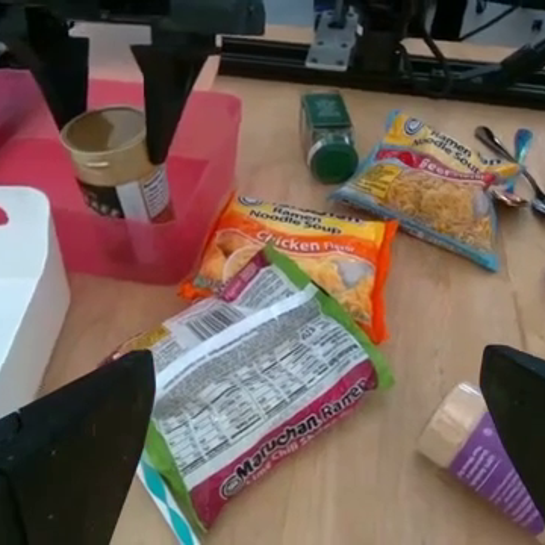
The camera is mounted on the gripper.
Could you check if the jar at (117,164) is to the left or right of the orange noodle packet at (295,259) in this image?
left

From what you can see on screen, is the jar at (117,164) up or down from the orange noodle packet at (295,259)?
up

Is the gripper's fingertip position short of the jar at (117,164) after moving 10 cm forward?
yep

